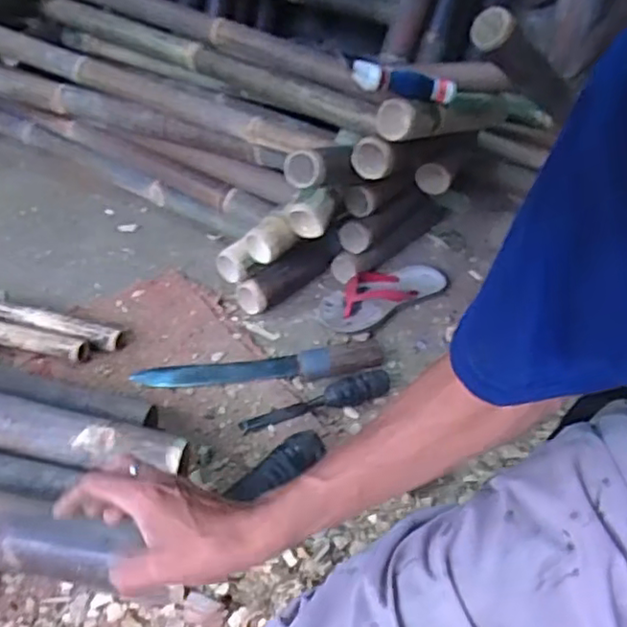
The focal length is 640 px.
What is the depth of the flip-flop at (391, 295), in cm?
100.0
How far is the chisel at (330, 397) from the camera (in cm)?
81.3
